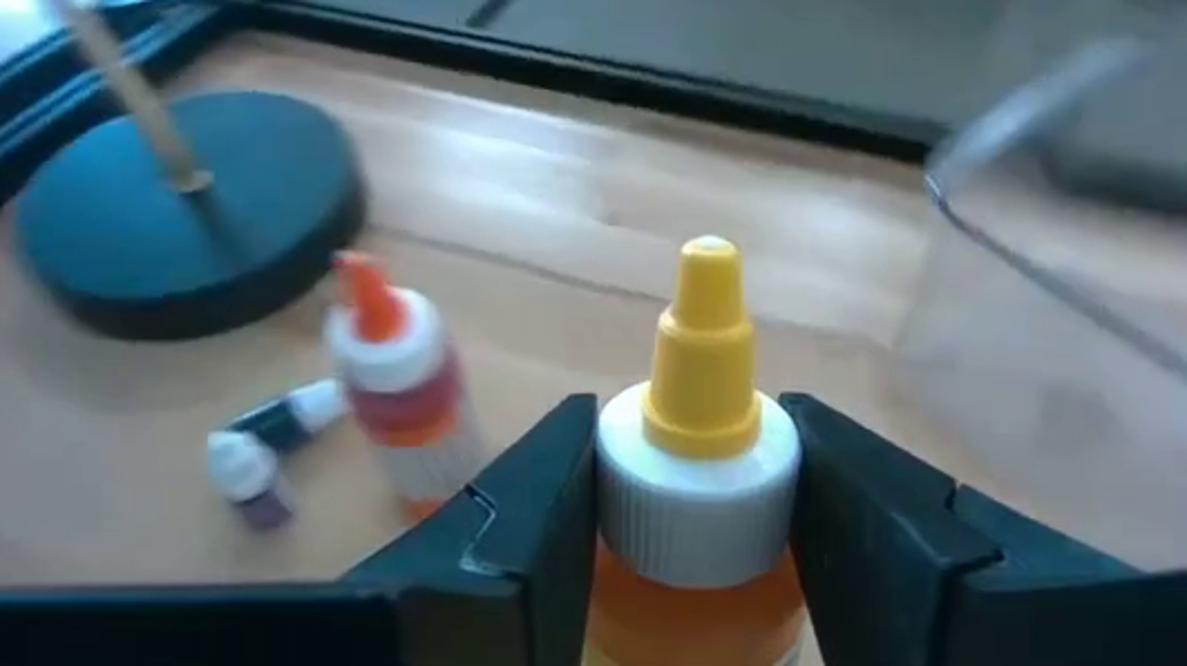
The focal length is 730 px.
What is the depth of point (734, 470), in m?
0.09
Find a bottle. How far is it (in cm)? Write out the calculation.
Pixel: (698, 606)
Edge pixels: (596, 472), (795, 486)
Apparent size = sqrt((795 - 596)^2 + (486 - 472)^2) = 199 px
Actual size: about 2.5 cm
Distance from the camera = focal length * actual size / apparent size = 730 * 2.5 / 199 = 9.2 cm
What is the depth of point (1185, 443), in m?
0.29
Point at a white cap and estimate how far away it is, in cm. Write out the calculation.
Pixel: (242, 459)
Edge pixels: (243, 434), (243, 499)
Apparent size = 499 - 434 = 65 px
Actual size: about 2.1 cm
Distance from the camera = focal length * actual size / apparent size = 730 * 2.1 / 65 = 23.6 cm
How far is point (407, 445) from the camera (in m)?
0.20
